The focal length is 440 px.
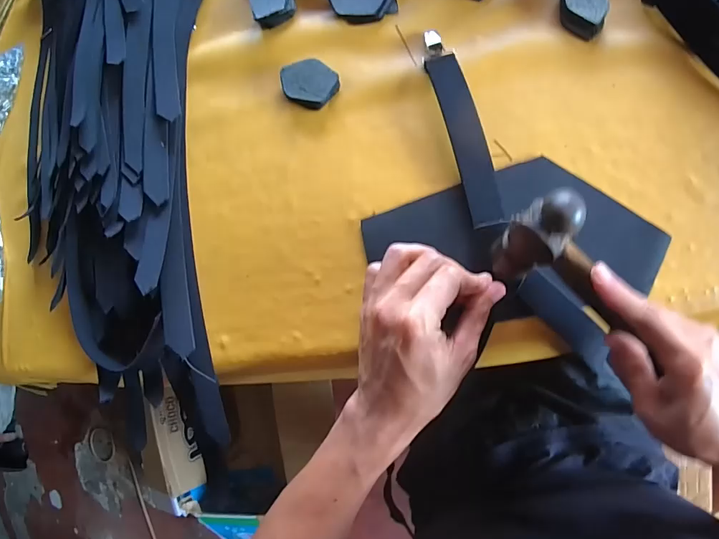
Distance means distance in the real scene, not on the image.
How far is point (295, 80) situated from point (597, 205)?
261mm

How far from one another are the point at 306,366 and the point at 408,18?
0.30 meters

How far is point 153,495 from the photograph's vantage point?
1221mm

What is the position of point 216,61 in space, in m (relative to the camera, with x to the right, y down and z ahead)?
(-0.149, -0.198, 0.382)

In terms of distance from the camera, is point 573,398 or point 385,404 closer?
point 385,404

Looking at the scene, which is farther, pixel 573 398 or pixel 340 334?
pixel 573 398

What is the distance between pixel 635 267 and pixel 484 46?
21.5 cm

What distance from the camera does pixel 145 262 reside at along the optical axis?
32.5 centimetres

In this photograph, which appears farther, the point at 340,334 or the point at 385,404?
the point at 340,334

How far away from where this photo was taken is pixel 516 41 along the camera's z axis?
314 millimetres

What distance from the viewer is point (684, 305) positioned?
0.26 metres

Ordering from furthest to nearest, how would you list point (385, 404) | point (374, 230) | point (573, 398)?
point (573, 398)
point (374, 230)
point (385, 404)

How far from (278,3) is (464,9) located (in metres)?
0.17

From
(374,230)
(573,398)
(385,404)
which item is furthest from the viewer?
(573,398)

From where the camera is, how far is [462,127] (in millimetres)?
306

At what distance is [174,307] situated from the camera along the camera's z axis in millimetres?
337

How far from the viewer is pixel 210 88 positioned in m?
0.38

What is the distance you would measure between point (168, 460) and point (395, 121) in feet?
3.29

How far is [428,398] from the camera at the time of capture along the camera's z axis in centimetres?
26.5

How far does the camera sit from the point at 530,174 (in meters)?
0.30

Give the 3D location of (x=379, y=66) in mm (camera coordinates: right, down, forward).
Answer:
(9, -166, 337)

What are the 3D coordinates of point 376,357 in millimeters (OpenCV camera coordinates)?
(10, 54, 270)

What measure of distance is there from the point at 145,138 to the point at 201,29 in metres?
0.13
